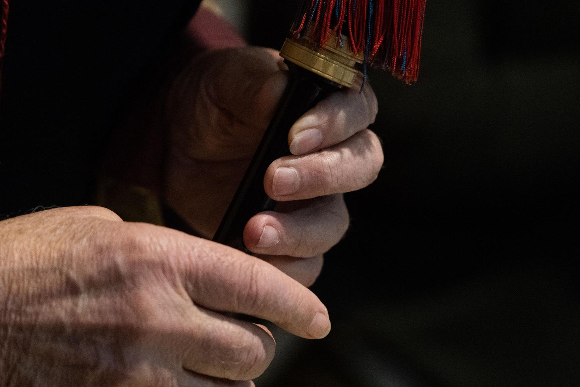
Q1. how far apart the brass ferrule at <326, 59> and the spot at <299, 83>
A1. 0.9 in

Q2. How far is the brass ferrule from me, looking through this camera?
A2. 16.4 in

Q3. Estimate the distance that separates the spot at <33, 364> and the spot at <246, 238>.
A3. 4.5 in

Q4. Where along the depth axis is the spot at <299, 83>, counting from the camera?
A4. 17.2 in

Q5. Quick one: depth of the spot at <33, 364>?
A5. 15.3 in

